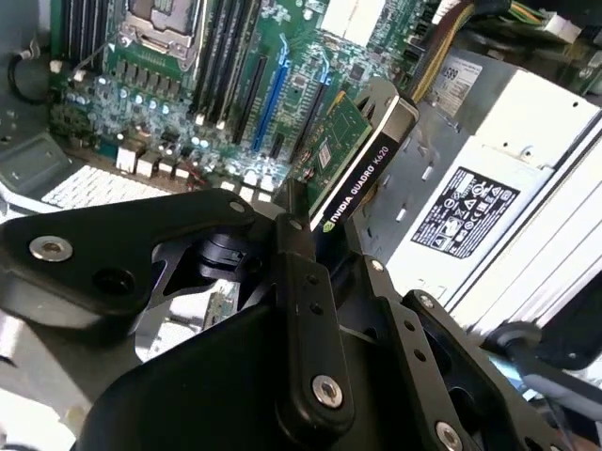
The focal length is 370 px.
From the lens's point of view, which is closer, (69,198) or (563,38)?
(563,38)

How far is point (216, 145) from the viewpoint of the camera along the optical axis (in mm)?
389

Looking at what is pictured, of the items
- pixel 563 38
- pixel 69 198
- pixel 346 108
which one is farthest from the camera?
pixel 69 198

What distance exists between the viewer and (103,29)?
331mm

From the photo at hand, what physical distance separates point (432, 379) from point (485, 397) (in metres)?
0.022

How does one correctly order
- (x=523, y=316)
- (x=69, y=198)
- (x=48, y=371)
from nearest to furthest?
1. (x=48, y=371)
2. (x=69, y=198)
3. (x=523, y=316)

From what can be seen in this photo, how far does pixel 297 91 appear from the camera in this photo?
36.0 cm

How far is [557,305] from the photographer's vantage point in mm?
535

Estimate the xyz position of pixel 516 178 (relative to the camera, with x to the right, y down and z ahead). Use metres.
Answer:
(0.147, -0.032, 0.250)

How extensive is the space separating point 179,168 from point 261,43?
5.86 inches

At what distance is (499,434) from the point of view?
0.259ft

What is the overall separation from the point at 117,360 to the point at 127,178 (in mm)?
345

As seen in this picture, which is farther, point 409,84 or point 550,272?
point 550,272

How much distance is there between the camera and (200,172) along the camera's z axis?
40.4cm

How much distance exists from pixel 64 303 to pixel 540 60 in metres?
0.333

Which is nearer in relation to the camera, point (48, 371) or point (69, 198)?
point (48, 371)

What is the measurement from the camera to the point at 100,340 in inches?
2.54

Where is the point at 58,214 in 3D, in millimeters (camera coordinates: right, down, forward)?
(-48, -2, 74)

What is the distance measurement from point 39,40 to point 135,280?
374mm

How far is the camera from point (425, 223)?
0.269m

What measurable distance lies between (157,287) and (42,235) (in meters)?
0.029

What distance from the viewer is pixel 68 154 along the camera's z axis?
366mm

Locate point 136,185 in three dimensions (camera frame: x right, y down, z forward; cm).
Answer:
(-16.2, -3.9, 36.8)
